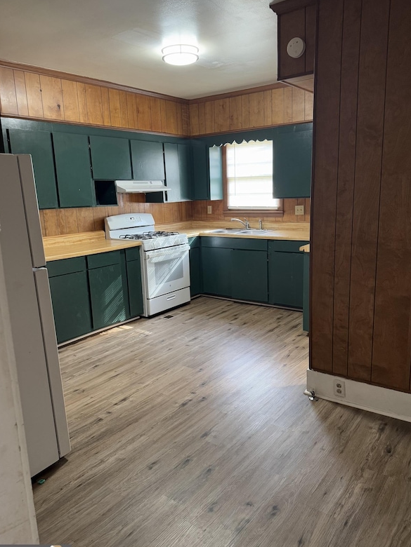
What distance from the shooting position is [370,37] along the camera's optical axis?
2255 millimetres

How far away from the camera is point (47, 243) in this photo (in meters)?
4.26

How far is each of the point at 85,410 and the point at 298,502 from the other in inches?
59.3

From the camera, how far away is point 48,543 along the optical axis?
1.73m

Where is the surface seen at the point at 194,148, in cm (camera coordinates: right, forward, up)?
(-15, 567, 171)

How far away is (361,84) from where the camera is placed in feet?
7.63

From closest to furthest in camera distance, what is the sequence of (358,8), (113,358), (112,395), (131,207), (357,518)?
(357,518), (358,8), (112,395), (113,358), (131,207)

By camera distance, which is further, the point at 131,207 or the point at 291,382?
the point at 131,207

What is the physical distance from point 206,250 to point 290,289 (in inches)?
48.7

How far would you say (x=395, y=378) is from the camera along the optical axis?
2.49 metres

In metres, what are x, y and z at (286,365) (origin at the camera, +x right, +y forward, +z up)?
(0.66, 3.33, -0.74)

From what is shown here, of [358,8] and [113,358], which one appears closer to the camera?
[358,8]

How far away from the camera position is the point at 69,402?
287 cm

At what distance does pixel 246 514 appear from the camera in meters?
1.83

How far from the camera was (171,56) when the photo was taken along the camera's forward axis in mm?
3526

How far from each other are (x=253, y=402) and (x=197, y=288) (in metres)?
2.75

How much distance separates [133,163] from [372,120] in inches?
122

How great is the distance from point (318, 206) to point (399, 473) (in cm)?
154

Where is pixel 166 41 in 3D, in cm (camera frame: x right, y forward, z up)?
(-31, 330, 184)

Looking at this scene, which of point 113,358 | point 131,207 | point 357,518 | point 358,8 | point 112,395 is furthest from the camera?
point 131,207

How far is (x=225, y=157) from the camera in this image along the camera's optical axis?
565cm

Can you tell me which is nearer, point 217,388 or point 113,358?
point 217,388

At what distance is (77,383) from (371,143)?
2.60 metres
